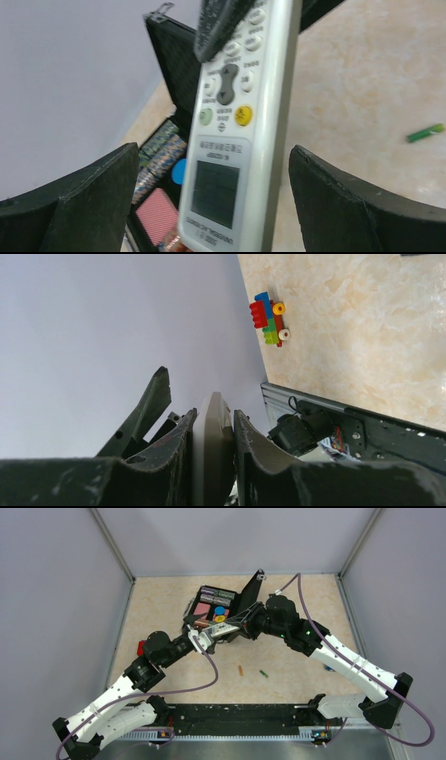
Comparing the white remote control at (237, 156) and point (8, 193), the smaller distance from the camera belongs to the white remote control at (237, 156).
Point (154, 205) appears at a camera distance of 53 centimeters.
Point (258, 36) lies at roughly 11 centimeters from the camera.
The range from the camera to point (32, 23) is 53 centimeters.
